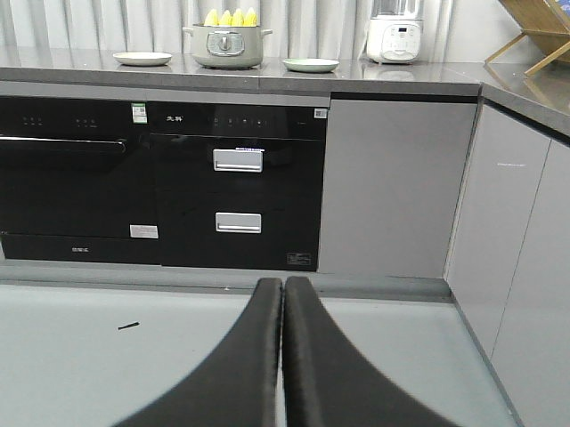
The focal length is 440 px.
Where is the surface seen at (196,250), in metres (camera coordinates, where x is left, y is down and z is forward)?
(0.325, 0.187, 1.652)

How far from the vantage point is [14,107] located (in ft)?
4.745

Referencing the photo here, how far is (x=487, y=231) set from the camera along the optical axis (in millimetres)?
1293

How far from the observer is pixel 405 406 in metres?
0.064

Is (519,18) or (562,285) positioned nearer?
(562,285)

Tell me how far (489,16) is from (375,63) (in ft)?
1.759

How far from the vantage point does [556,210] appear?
945mm

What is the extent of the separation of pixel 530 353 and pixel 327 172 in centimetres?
77.8

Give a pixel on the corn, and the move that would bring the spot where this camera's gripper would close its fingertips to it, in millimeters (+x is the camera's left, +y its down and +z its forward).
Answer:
[230,16], offset (191, -694, 1475)

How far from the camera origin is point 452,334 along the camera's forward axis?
4.936 ft

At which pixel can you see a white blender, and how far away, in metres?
(394, 30), 1.700 metres

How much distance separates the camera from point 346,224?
1.584m

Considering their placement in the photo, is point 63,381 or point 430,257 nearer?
point 63,381

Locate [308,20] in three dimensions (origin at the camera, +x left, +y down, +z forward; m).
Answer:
(-0.106, -0.766, 1.876)

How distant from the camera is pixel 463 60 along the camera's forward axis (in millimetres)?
1936

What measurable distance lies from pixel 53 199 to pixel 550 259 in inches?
59.74

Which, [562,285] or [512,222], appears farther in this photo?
[512,222]

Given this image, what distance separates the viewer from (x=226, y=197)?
1558 millimetres

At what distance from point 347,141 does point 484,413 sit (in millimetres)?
874
